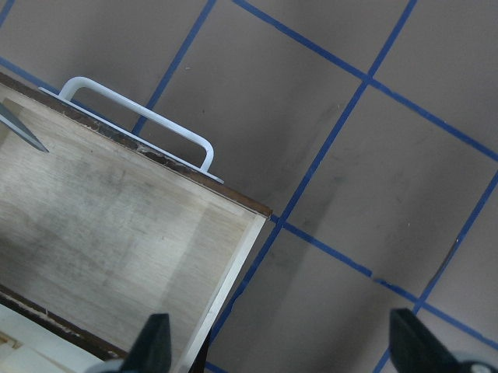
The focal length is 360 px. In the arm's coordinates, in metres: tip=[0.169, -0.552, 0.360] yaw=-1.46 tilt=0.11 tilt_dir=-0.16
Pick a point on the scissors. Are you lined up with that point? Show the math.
Scissors: at (8, 118)
Going straight down, the gripper lands at: (254, 227)
Error right in the image ≈ -0.213 m
Error up in the image ≈ 0.122 m
Image right, in the arm's axes = (cos(yaw), sin(yaw)) = (cos(-1.46), sin(-1.46)) = (0.111, -0.994)
Image up, in the arm's axes = (-sin(yaw), cos(yaw)) = (0.994, 0.111)
Move = error right × image right + error up × image up = -0.213 × (0.111, -0.994) + 0.122 × (0.994, 0.111) = (0.098, 0.225) m
New position = tip + move = (0.169, -0.552) + (0.098, 0.225) = (0.267, -0.327) m
Length of the move = √(0.098² + 0.225²) = 0.245 m
Lined up (within 0.02 m)? 0.245 ≥ 0.02, so no
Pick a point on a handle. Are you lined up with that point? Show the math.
Handle: at (75, 83)
Going straight down, the gripper lands at: (254, 227)
Error right in the image ≈ -0.180 m
Error up in the image ≈ 0.167 m
Image right, in the arm's axes = (cos(yaw), sin(yaw)) = (cos(-1.46), sin(-1.46)) = (0.111, -0.994)
Image up, in the arm's axes = (-sin(yaw), cos(yaw)) = (0.994, 0.111)
Move = error right × image right + error up × image up = -0.180 × (0.111, -0.994) + 0.167 × (0.994, 0.111) = (0.146, 0.197) m
New position = tip + move = (0.169, -0.552) + (0.146, 0.197) = (0.315, -0.355) m
Length of the move = √(0.146² + 0.197²) = 0.245 m
Lined up (within 0.02 m)? 0.245 ≥ 0.02, so no
